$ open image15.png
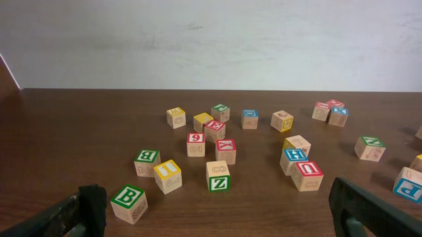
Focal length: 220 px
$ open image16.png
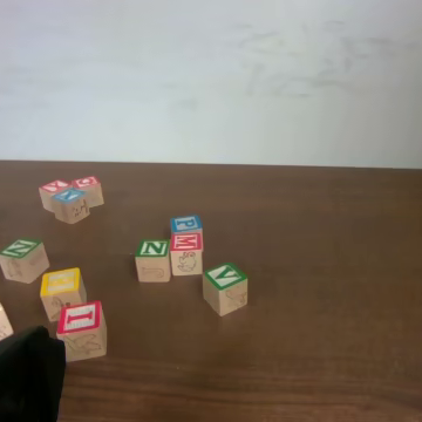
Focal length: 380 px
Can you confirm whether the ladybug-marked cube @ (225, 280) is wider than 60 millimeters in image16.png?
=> no
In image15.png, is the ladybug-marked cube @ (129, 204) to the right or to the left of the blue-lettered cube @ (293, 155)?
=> left
